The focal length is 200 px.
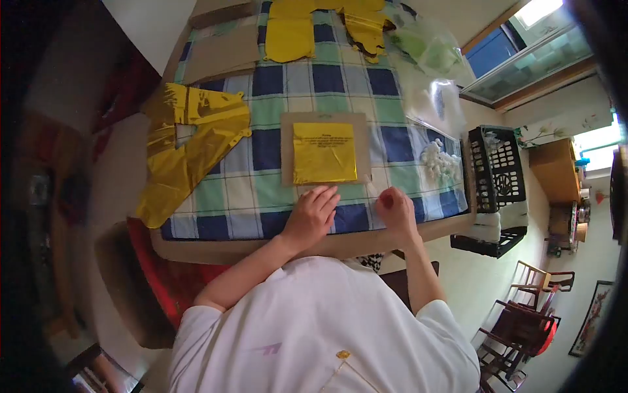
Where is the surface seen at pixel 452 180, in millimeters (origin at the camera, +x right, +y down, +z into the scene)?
(375, -40, 477)

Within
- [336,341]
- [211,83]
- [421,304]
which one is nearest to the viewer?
[336,341]

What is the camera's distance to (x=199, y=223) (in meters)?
0.375

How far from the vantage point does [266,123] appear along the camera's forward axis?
0.402 m

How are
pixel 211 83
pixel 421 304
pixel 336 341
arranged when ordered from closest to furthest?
pixel 336 341 < pixel 421 304 < pixel 211 83

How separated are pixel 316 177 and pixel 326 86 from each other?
226mm

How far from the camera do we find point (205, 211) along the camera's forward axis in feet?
1.237

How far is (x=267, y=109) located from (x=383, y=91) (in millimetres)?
294

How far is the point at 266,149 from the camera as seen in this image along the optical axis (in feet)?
1.323

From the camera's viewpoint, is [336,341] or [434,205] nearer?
[336,341]

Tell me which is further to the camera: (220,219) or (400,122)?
(400,122)

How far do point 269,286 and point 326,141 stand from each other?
29.9 centimetres

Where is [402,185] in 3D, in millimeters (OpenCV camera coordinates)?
(193, -22, 440)

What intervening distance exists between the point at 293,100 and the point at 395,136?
25.7 centimetres

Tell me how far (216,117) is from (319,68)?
275mm

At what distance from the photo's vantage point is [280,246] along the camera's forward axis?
1.158 ft

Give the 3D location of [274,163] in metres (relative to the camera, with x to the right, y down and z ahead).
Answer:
(-0.092, -0.064, 0.403)

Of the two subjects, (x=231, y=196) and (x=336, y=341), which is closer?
(x=336, y=341)

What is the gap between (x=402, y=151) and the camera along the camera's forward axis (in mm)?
449

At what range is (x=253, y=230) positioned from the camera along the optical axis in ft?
1.272

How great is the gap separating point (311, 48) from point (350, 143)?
0.286 meters

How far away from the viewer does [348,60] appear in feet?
1.451

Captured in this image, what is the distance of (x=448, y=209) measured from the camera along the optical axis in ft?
1.516
